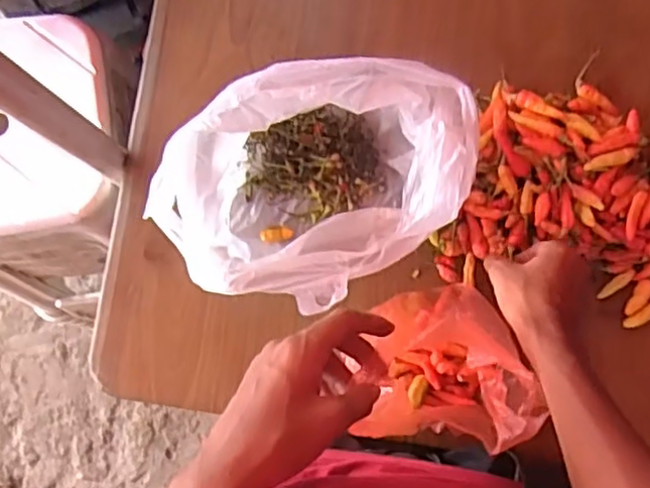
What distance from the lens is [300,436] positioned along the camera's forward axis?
0.35m

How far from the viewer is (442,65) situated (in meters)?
0.67

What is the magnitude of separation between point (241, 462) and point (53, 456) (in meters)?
1.21

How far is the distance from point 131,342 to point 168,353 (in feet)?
0.14

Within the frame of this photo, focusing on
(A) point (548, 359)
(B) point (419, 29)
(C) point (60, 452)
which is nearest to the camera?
(A) point (548, 359)

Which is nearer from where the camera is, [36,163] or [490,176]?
[490,176]

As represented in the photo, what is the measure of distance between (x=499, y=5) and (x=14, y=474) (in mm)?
1301

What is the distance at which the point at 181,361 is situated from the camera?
0.64 metres

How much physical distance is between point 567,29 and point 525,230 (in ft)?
0.70

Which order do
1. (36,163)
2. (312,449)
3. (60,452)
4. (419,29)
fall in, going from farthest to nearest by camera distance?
(60,452) > (36,163) > (419,29) > (312,449)

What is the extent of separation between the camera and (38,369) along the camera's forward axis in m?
1.40

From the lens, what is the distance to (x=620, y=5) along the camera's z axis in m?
0.67

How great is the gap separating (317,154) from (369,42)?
135 mm

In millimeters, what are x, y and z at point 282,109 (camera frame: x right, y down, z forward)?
(-34, -108, 539)

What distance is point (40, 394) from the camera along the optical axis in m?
1.39

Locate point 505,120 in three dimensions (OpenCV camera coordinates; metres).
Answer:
(0.168, -0.114, 0.618)

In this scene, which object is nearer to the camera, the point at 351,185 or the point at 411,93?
the point at 411,93

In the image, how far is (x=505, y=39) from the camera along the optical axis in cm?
66.9

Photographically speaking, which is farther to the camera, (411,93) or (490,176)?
(490,176)

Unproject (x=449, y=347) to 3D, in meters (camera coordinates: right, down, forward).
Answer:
(0.114, 0.095, 0.588)

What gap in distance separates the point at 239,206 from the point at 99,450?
0.94 meters

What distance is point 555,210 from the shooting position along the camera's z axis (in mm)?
603

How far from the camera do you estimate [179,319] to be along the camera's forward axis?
0.65 metres
